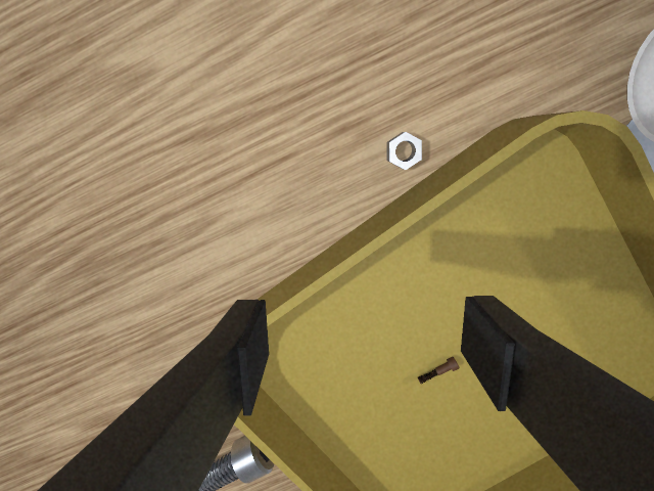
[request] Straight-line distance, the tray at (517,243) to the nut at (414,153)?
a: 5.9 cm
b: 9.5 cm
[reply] b
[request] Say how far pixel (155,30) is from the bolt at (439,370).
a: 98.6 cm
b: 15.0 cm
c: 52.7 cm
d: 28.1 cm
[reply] d
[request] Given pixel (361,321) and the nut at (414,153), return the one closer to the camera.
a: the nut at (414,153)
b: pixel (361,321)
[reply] a
